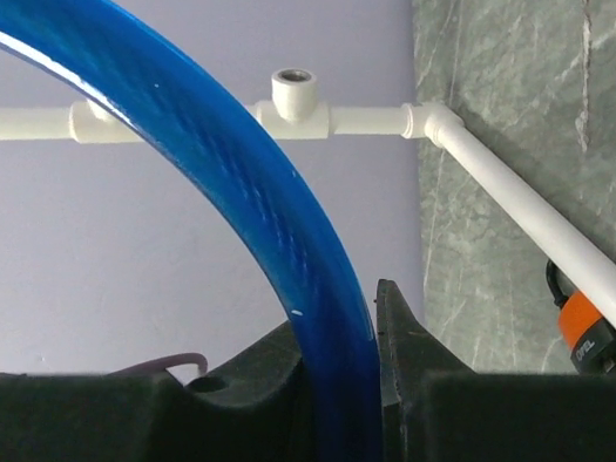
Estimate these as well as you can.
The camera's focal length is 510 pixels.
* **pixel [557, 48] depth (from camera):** 324 mm.
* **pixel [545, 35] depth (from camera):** 336 mm.
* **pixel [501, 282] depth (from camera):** 420 mm.
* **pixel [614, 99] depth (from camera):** 278 mm.
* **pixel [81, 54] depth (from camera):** 69 mm.
